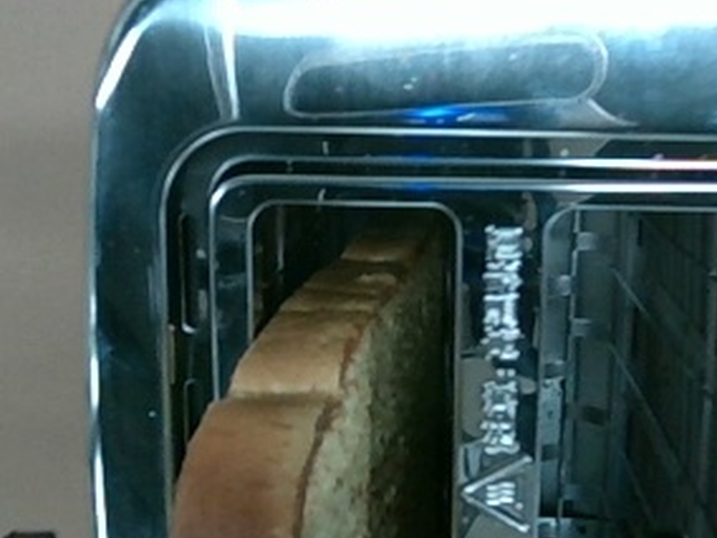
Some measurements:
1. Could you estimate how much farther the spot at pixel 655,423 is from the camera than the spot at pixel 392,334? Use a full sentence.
The difference in camera distance, the spot at pixel 655,423 minus the spot at pixel 392,334, is 5.7 centimetres.
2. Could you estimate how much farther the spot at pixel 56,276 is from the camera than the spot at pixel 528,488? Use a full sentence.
The difference in camera distance, the spot at pixel 56,276 minus the spot at pixel 528,488, is 19.0 centimetres.
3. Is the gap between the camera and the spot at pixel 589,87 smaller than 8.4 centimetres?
No
